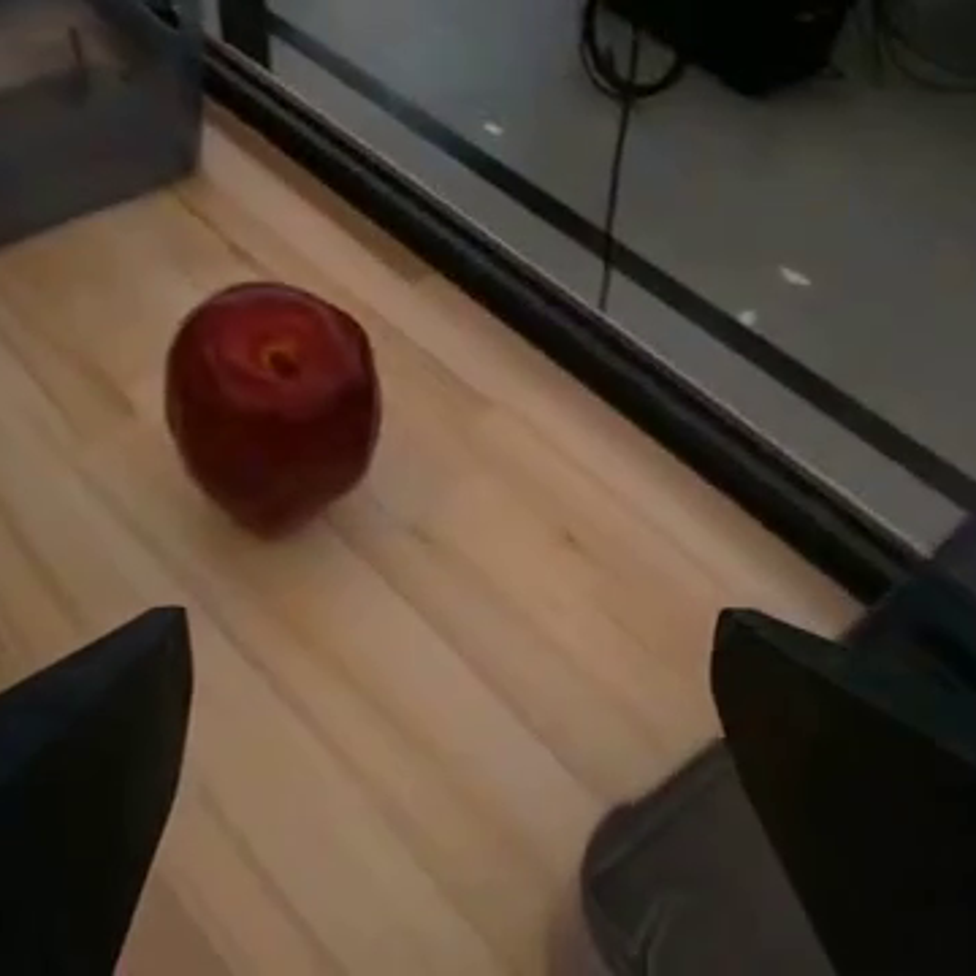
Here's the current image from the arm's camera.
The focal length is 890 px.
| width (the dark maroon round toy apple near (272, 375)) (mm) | 69 |
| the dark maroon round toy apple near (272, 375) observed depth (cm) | 27 |
